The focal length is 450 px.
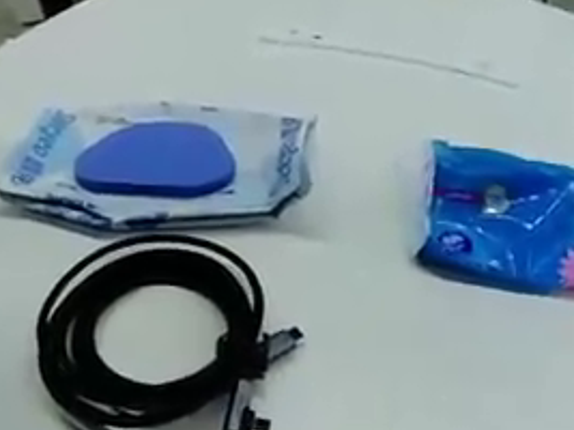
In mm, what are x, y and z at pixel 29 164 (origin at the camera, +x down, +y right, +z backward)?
(-40, -174, -277)

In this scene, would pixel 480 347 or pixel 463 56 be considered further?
pixel 463 56

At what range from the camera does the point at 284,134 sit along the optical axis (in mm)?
302

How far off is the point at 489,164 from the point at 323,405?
15.9cm

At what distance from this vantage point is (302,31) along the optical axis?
0.52 m

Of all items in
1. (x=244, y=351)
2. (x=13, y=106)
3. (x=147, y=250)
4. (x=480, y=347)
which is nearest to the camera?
(x=244, y=351)

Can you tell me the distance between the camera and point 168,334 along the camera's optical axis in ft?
0.65

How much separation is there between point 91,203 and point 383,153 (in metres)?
0.20

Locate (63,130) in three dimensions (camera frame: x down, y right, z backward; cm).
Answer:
(-6.9, -16.5, -31.3)

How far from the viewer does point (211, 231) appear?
0.25 m

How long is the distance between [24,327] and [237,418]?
12.2cm

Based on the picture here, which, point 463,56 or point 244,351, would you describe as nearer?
point 244,351

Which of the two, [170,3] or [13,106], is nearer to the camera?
[13,106]

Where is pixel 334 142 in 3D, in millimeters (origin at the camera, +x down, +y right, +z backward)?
(-51, 35, -324)

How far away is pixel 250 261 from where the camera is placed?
23.5cm

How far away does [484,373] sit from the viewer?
187 mm

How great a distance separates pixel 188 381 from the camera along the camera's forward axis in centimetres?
16.6

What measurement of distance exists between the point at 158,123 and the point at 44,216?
0.346ft

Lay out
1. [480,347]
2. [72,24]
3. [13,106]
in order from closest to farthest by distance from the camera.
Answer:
1. [480,347]
2. [13,106]
3. [72,24]

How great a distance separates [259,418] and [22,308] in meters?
0.14

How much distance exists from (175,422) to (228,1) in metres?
0.64

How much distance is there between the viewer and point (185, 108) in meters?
0.33

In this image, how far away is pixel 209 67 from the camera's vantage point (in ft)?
1.43
